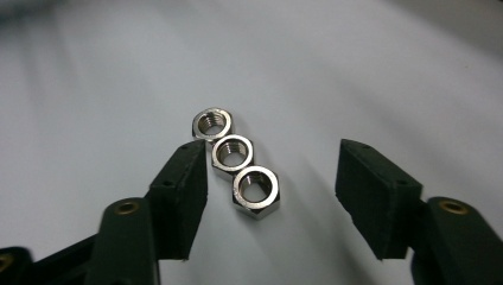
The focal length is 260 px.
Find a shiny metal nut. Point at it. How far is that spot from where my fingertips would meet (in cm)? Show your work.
Where the fingertips would meet: pixel (271, 157), depth: about 11.2 cm
Shiny metal nut: pixel (255, 175), depth: about 12.2 cm
Forward = object depth - fingertip depth = 12.2 - 11.2 = 1.0 cm
Right of the fingertips: about -0.7 cm
Down from the fingertips: about 0.9 cm
Straight-line distance = sqrt(forward^2 + right^2 + down^2) = sqrt(1.0^2 + (-0.7)^2 + 0.9^2) = 1.5 cm
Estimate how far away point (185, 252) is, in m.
0.071
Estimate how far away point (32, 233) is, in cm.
12.4
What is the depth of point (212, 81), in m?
0.166
